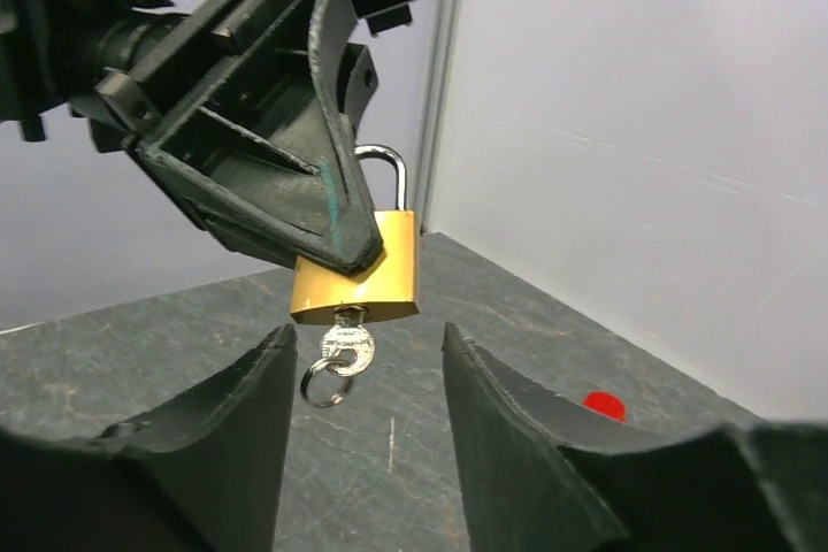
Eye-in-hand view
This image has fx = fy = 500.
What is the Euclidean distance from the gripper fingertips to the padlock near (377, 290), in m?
0.02 m
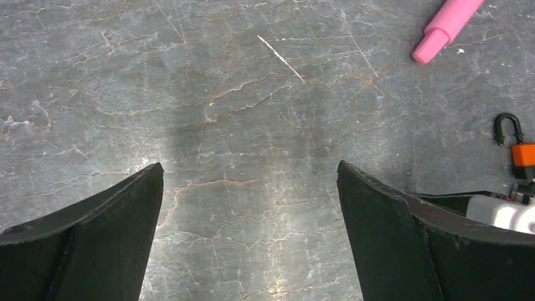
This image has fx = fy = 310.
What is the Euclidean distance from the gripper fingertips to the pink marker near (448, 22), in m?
0.32 m
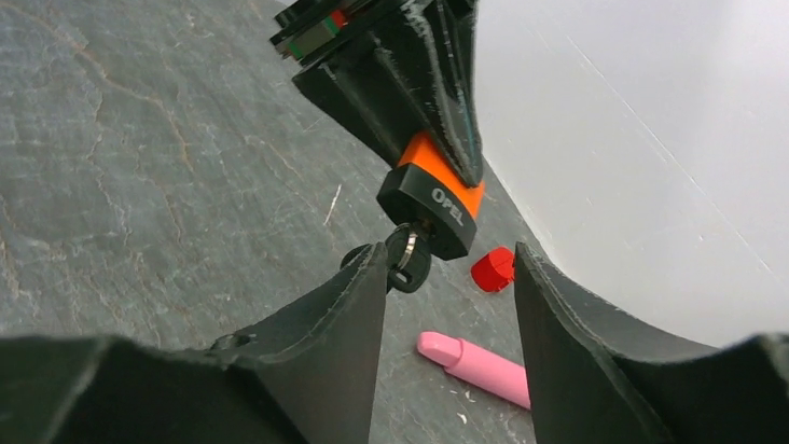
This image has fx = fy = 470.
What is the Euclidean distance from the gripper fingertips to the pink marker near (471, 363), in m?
0.29 m
